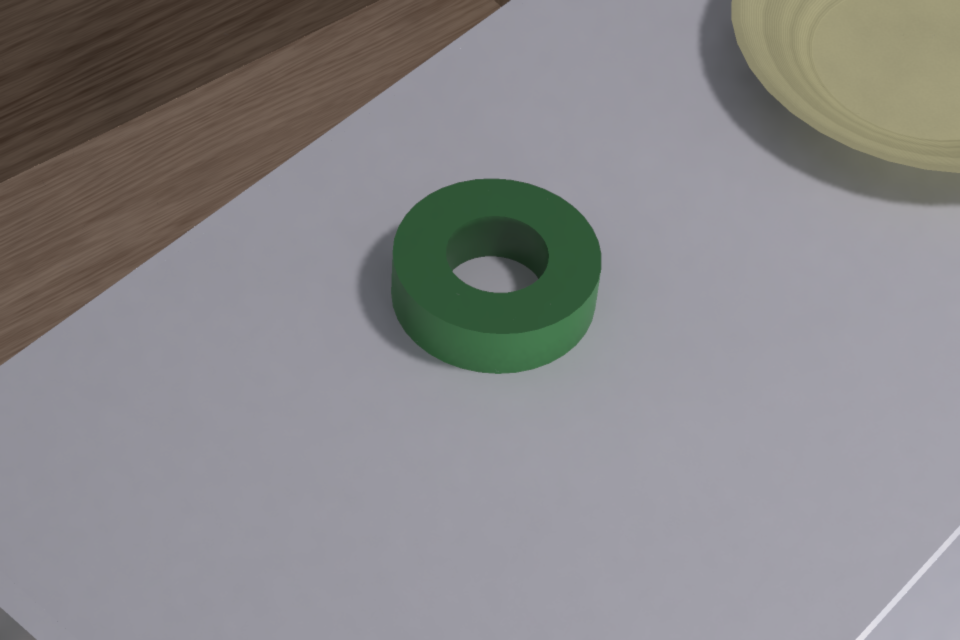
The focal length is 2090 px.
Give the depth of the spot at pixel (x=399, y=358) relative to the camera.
The camera is 25.3 inches from the spot at pixel (x=399, y=358).
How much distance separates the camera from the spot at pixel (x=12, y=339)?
Maybe 47.2 inches.
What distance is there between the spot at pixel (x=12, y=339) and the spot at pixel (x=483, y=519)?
Around 25.7 inches.
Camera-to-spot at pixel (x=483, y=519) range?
The depth is 23.9 inches.
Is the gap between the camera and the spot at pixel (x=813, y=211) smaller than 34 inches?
yep
